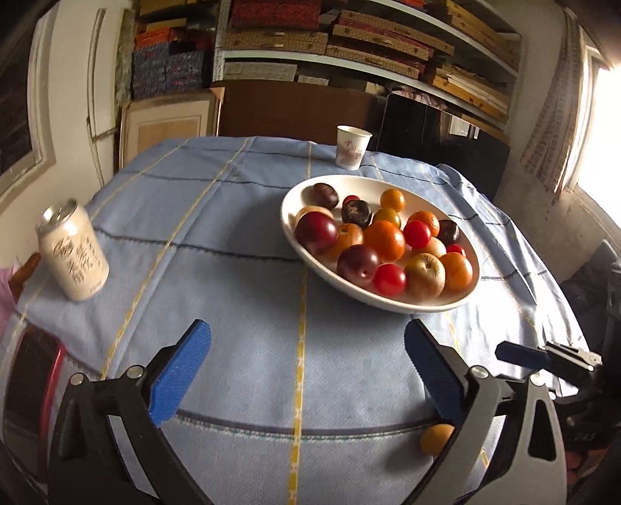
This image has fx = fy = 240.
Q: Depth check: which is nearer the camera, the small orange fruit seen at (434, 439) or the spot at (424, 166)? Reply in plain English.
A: Of the small orange fruit seen at (434, 439) and the spot at (424, 166), nearest the camera position is the small orange fruit seen at (434, 439).
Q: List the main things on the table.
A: Can, paper cup, bowl, assorted fruit, tablecloth
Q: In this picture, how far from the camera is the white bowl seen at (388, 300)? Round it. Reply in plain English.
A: The camera sees the white bowl seen at (388, 300) at a depth of 18 cm.
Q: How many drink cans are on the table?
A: There is one drink can on the table.
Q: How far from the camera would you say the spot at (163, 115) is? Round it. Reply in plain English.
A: The spot at (163, 115) lies at roughly 95 cm from the camera.
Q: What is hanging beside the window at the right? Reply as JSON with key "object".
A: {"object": "curtain"}
